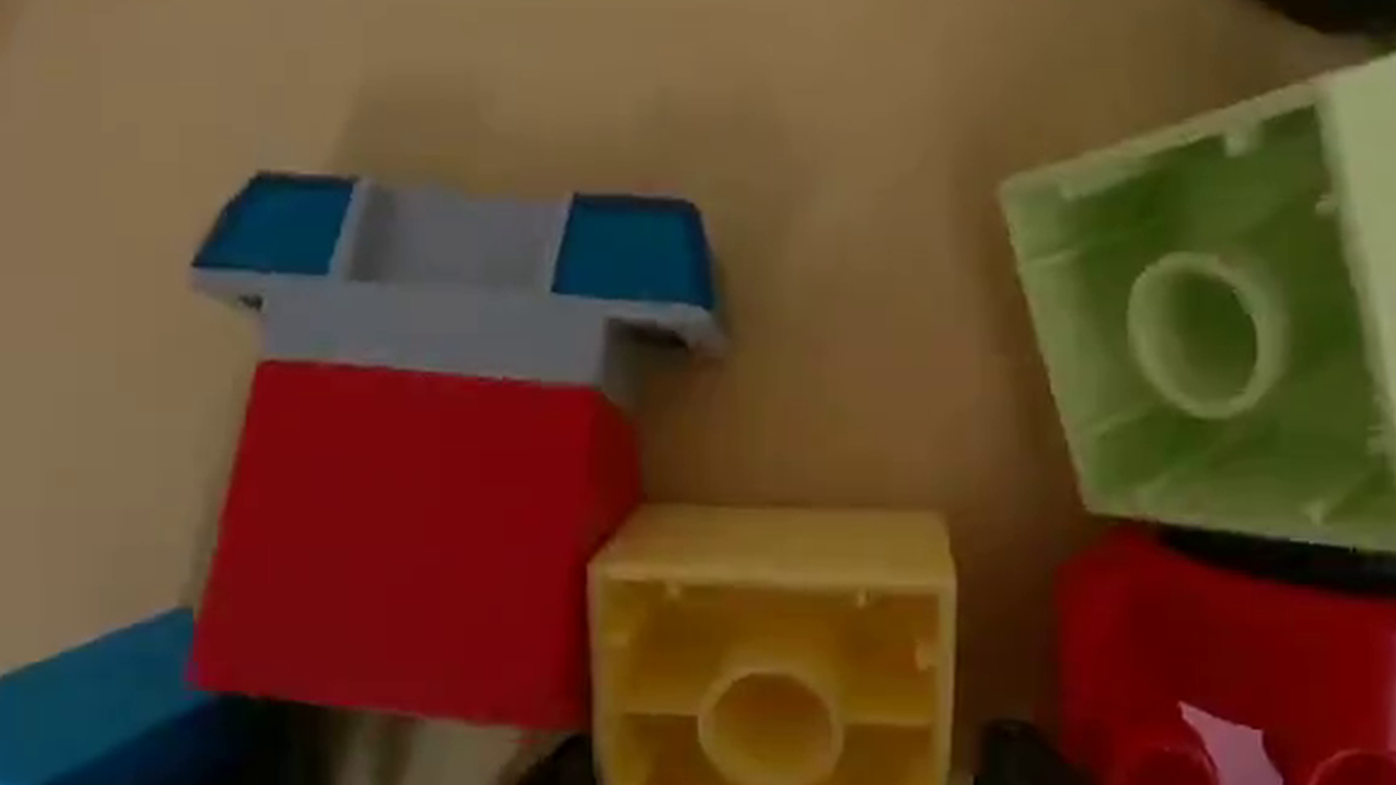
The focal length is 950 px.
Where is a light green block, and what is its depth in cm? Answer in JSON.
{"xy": [1286, 286], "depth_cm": 6.7}
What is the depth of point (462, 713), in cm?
7.7
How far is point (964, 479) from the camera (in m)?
0.102
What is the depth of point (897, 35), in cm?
9.3
